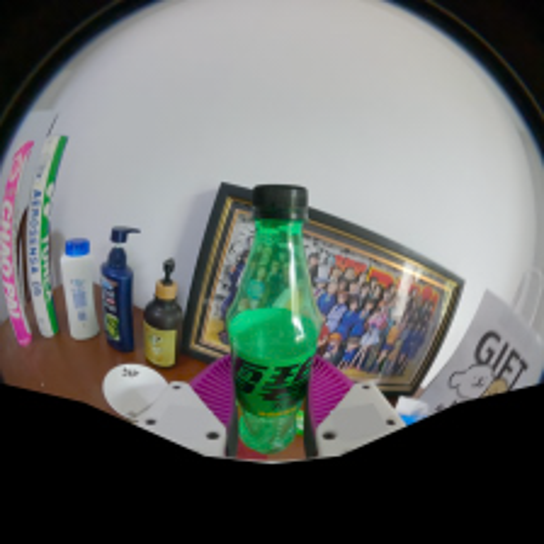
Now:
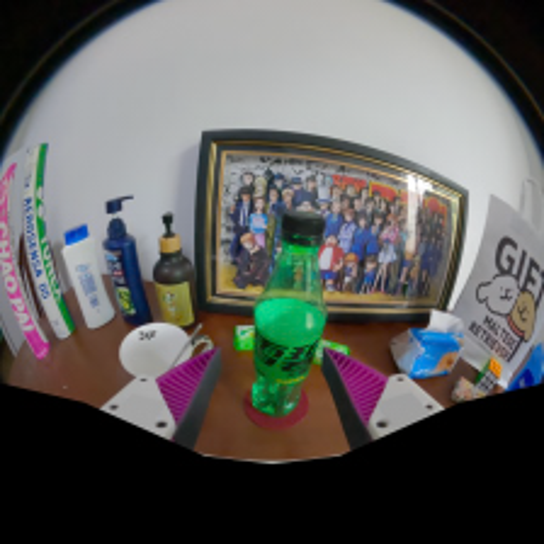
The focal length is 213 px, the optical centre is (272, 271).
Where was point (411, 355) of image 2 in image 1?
hidden
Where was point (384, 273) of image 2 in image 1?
[364, 353]
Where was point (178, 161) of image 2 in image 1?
[191, 201]
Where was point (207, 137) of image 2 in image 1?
[225, 190]
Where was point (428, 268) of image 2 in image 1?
[407, 352]
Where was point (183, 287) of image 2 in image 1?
[170, 334]
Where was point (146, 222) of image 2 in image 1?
[147, 251]
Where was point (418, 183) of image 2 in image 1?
[416, 271]
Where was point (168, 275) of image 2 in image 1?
[159, 319]
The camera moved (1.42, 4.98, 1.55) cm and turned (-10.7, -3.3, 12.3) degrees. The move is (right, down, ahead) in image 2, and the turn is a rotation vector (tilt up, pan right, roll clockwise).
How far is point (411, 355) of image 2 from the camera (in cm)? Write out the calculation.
In image 1: hidden, so can't triangulate
Depth ≈ 27.7 cm
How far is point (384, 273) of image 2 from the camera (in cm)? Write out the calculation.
In image 1: (364, 353)
Lens distortion: too large to triangulate
Depth ≈ 39.8 cm
